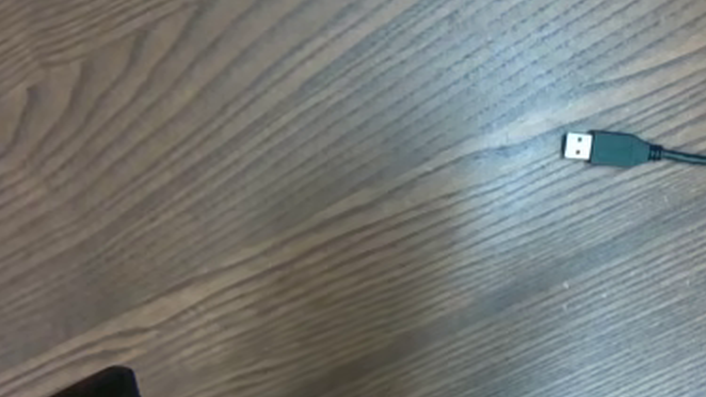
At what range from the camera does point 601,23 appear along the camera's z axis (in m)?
0.283

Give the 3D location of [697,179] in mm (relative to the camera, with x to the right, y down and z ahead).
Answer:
(169, -9, 278)

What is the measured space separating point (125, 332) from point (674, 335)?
27.4cm

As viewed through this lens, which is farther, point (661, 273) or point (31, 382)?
point (31, 382)

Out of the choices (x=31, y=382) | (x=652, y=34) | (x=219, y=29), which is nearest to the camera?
(x=652, y=34)

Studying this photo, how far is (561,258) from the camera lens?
29.0 centimetres

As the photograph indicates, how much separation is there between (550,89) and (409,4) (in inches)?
3.18

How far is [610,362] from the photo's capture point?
28.8cm

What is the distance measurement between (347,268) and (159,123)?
0.118m

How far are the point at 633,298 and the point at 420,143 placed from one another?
0.130 m

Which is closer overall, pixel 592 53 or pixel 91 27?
pixel 592 53

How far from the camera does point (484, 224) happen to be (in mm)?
296

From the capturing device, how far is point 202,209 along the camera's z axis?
318 millimetres

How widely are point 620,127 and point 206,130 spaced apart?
20.4cm

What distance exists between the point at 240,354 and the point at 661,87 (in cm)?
24.7

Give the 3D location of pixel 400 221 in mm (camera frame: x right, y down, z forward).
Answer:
(24, 11, 302)

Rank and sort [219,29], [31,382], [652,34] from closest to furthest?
1. [652,34]
2. [219,29]
3. [31,382]

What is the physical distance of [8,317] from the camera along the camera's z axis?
336 mm

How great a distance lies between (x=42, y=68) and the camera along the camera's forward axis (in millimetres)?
329

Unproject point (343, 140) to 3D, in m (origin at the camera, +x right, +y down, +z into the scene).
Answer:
(-0.004, -0.029, 0.306)

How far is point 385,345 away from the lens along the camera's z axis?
30.6 cm

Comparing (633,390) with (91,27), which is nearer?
(633,390)

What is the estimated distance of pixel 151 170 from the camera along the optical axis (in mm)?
322
